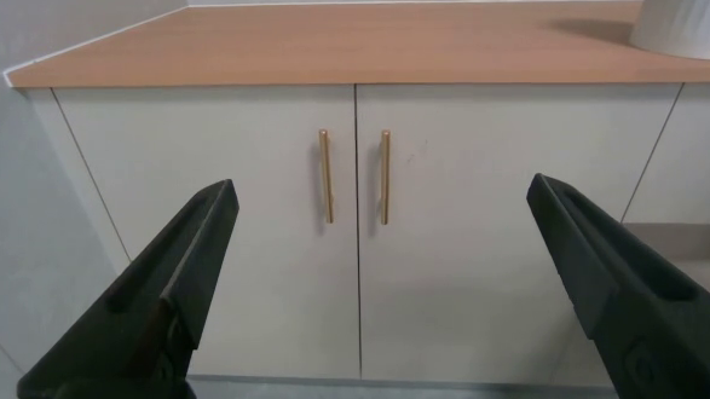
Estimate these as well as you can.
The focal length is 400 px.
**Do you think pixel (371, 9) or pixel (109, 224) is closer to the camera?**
pixel (109, 224)

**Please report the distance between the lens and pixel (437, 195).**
55.0cm

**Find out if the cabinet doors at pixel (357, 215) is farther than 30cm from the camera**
yes

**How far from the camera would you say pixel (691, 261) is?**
60.9cm

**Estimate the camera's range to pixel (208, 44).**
57.9cm

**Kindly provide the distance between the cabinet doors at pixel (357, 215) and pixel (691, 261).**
53.1cm

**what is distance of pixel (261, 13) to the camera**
81.5cm

